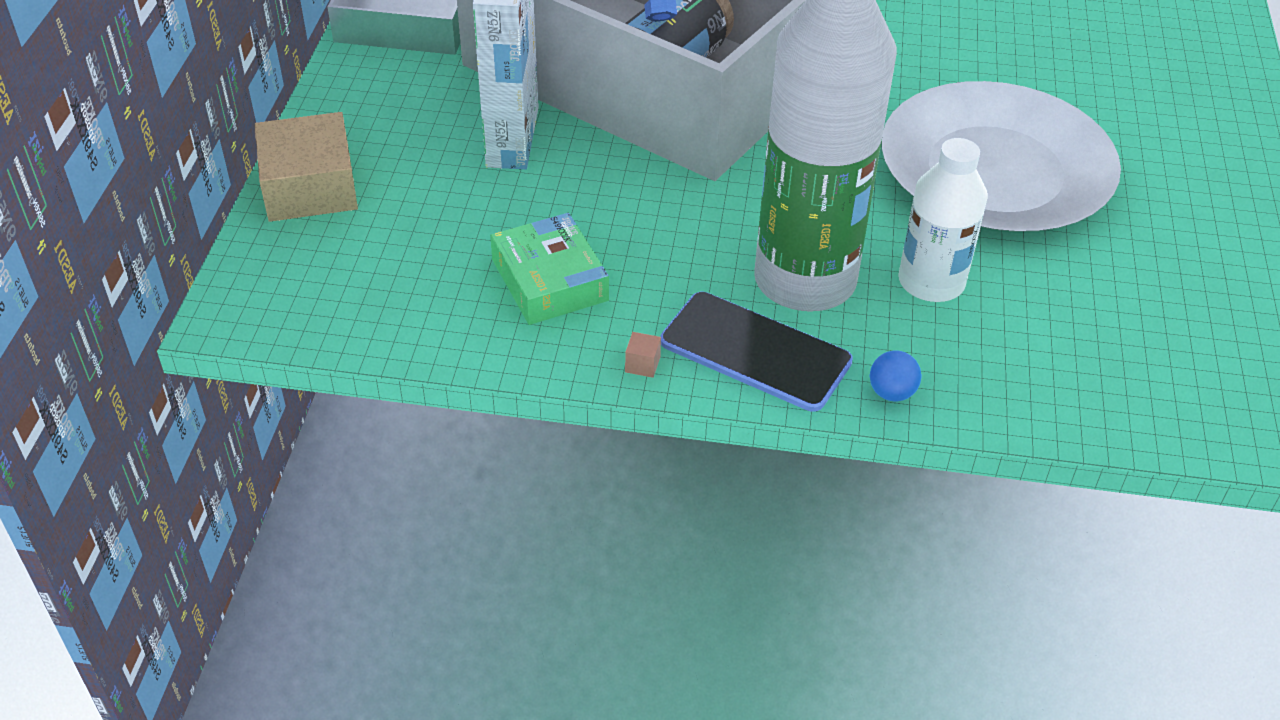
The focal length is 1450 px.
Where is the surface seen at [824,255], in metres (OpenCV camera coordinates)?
(0.148, -0.084, 1.164)

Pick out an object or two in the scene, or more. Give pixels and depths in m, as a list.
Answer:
- ball (895, 375): 1.115 m
- box (549, 268): 1.197 m

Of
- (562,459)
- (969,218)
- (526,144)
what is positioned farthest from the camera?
(562,459)

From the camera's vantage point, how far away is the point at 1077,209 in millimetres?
1278

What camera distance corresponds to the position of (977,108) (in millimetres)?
1385

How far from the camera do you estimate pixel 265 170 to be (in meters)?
1.251

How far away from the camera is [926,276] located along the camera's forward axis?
1.202 metres

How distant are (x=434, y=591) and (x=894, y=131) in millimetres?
963

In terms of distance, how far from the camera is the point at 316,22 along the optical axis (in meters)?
2.015

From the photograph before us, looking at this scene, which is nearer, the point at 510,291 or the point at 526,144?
the point at 510,291

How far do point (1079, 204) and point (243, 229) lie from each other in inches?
28.98

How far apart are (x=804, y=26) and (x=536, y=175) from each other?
0.361m

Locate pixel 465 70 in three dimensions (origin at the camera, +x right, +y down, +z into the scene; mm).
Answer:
(-172, -286, 1433)

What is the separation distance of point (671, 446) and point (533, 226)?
95.8 centimetres

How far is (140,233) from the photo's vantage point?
1548 millimetres

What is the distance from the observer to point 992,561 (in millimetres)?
2016

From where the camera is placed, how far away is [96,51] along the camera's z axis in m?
1.405

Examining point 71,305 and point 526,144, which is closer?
point 526,144
